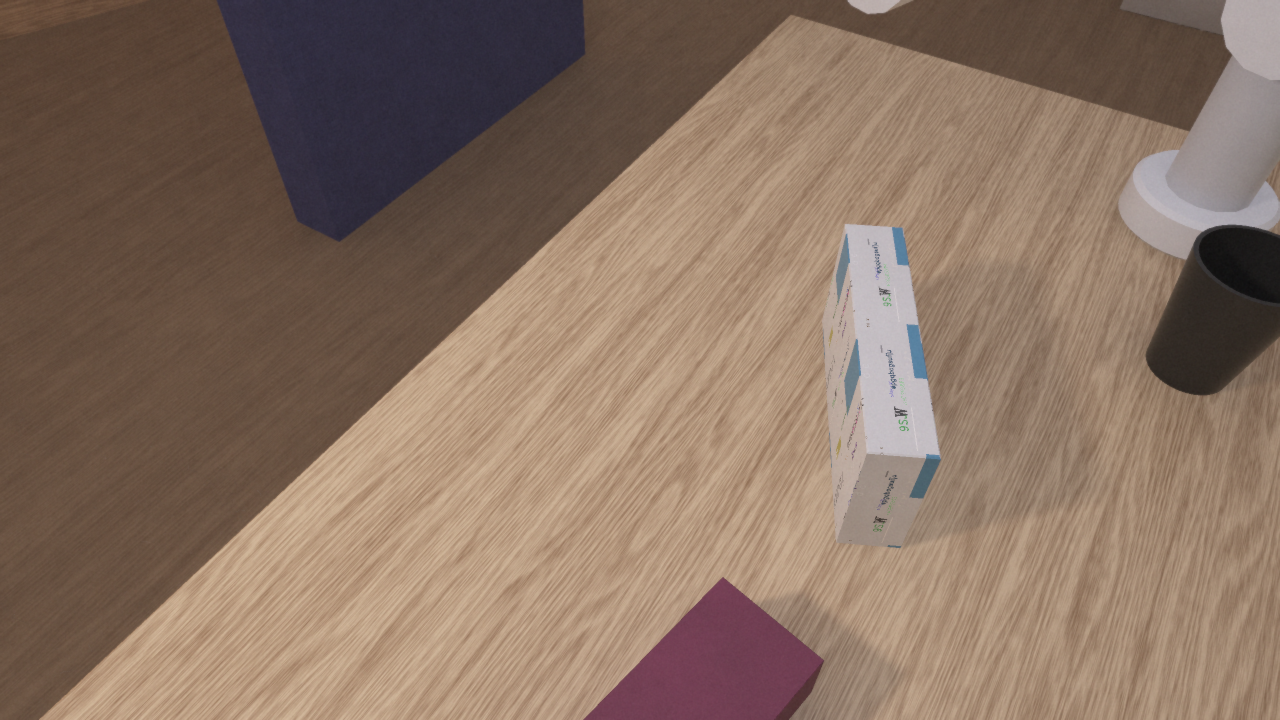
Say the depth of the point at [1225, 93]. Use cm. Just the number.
59.6
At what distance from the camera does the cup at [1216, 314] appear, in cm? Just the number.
51.7
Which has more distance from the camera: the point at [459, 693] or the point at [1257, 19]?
point at [1257, 19]
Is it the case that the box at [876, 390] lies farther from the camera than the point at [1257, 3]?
no
